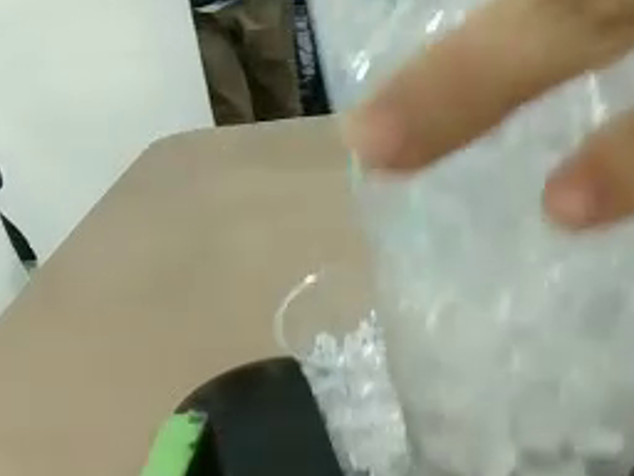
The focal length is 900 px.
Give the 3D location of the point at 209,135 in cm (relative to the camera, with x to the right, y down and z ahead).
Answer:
(-11.5, -10.8, 95.0)

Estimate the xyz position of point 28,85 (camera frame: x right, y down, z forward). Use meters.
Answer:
(-0.665, -0.337, 1.979)

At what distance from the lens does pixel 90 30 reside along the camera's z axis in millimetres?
1912

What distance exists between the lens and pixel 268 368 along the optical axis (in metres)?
0.515

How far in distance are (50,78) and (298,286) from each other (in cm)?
152.7

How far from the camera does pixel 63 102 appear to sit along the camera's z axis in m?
1.995

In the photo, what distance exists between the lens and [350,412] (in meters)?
0.374

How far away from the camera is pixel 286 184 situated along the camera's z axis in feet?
2.575

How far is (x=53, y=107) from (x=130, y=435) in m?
1.632

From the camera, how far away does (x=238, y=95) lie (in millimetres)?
2279

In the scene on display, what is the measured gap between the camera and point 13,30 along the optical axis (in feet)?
6.302

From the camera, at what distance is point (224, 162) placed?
2.848 feet

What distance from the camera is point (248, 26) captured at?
7.218ft

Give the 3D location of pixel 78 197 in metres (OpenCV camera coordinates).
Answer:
(-0.573, -0.090, 2.110)
